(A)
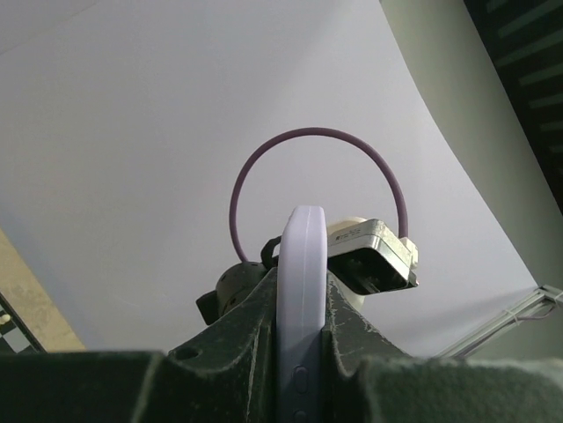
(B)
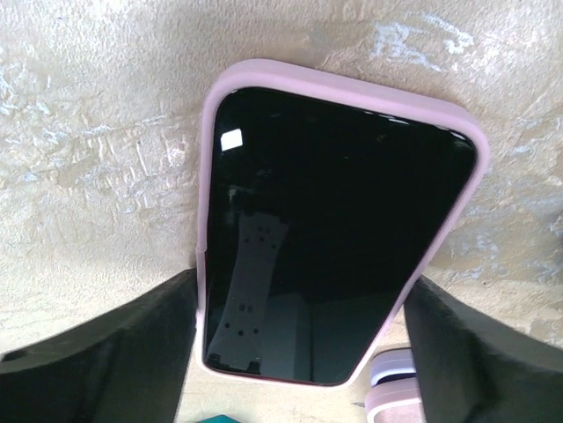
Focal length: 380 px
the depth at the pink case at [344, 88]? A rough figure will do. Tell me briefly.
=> Depth: 9 cm.
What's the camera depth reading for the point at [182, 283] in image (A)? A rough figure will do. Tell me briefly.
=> 84 cm.
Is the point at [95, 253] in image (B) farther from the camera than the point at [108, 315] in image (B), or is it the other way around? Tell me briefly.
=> I think the point at [95, 253] in image (B).
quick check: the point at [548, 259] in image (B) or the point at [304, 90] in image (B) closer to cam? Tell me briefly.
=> The point at [304, 90] in image (B) is nearer the lens.
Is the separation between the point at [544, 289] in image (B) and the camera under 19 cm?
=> yes
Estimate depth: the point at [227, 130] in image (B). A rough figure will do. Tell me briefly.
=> I'd estimate 10 cm.
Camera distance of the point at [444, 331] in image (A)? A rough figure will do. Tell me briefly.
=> 84 cm or so.
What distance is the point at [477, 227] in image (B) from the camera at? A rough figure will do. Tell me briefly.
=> 12 cm.
